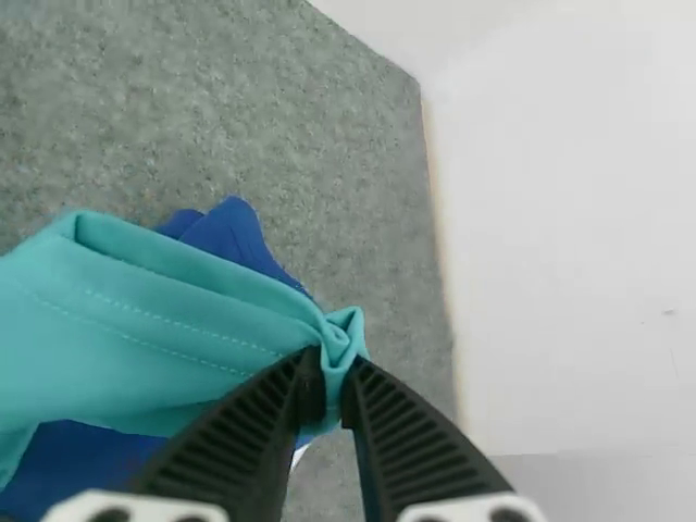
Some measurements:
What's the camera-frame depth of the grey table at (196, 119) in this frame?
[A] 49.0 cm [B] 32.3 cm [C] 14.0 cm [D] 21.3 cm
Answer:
[B] 32.3 cm
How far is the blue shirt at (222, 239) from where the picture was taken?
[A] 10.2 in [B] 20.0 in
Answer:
[A] 10.2 in
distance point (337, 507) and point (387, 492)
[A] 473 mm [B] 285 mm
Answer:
[B] 285 mm
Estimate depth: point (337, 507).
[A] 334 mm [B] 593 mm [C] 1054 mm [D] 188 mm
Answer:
[A] 334 mm
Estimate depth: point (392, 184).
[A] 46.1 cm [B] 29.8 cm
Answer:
[A] 46.1 cm
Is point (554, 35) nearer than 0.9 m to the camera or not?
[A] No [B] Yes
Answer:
[B] Yes
